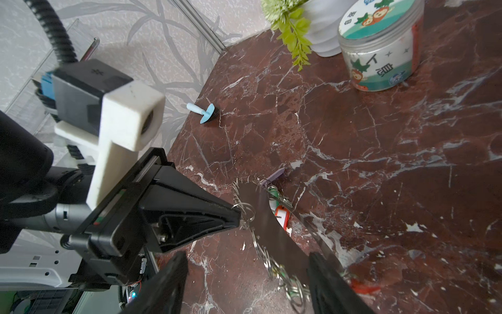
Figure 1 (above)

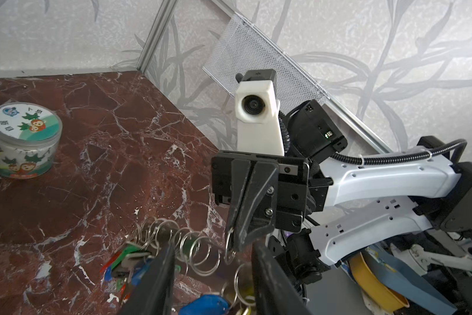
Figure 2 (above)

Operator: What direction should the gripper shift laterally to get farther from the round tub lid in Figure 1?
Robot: Left
